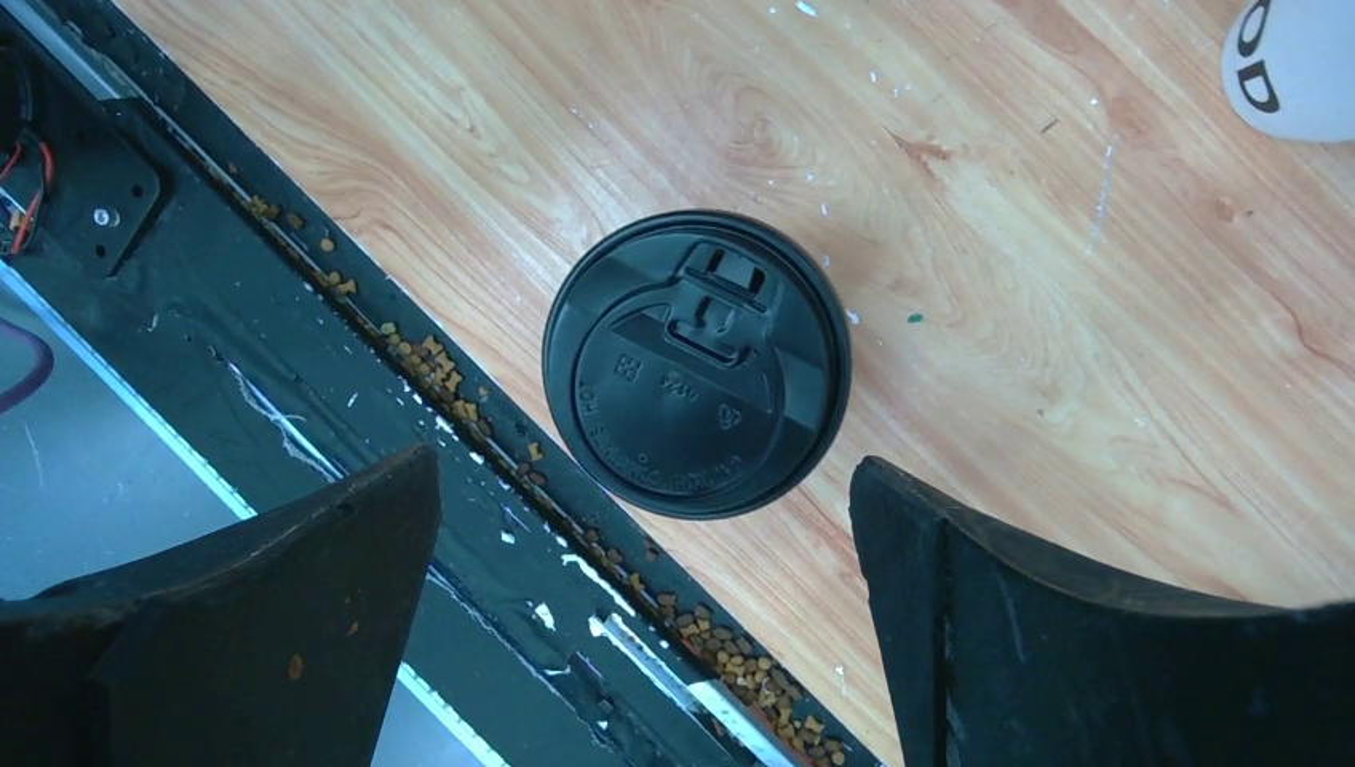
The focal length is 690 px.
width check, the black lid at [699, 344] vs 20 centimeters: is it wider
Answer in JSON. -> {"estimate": false}
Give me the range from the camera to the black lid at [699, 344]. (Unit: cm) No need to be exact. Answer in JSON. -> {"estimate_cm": 19}
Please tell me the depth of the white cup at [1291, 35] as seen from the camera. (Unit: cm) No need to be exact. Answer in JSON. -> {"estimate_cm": 21}
